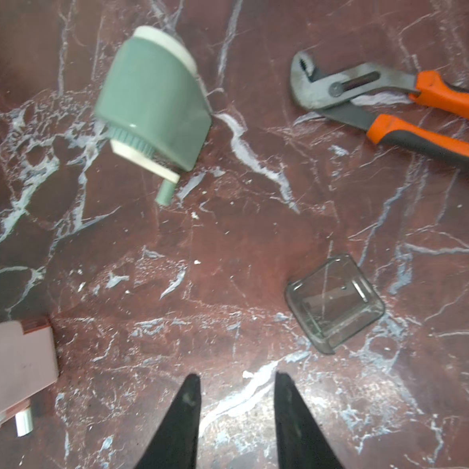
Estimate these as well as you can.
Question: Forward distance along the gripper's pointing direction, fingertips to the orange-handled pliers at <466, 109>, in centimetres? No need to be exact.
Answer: 15 cm

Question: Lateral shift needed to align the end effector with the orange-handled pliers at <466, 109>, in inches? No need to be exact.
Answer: 7 in right

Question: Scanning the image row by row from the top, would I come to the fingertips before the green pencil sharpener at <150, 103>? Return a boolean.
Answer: false

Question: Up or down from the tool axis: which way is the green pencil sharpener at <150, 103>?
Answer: up

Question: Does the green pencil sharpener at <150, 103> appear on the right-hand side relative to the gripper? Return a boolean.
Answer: false

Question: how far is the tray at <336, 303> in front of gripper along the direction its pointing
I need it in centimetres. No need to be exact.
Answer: 11 cm

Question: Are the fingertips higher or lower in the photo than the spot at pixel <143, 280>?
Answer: lower

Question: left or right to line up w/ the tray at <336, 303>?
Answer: right

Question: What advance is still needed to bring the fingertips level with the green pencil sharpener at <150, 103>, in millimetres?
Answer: 131 mm

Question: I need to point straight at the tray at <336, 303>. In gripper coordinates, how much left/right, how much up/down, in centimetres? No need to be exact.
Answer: 8 cm right, 6 cm down

